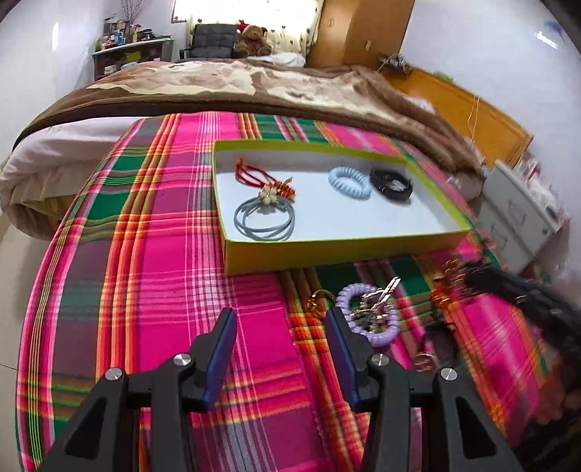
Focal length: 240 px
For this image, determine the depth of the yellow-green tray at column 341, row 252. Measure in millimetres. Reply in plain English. Roughly 175 mm from the viewpoint.
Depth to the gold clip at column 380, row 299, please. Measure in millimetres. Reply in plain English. The depth is 167 mm.
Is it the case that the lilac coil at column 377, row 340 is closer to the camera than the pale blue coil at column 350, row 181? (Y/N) Y
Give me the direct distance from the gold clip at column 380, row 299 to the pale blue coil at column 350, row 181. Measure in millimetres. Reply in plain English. Looks like 165 mm.
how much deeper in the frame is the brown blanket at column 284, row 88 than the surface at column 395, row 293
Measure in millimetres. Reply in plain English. The brown blanket at column 284, row 88 sits 735 mm further back.
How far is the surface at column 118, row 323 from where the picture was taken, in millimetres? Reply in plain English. Roughly 114 mm.
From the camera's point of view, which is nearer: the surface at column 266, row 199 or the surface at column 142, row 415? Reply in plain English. The surface at column 142, row 415 sits closer.
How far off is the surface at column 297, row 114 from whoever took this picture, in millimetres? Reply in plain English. The depth is 525 mm.
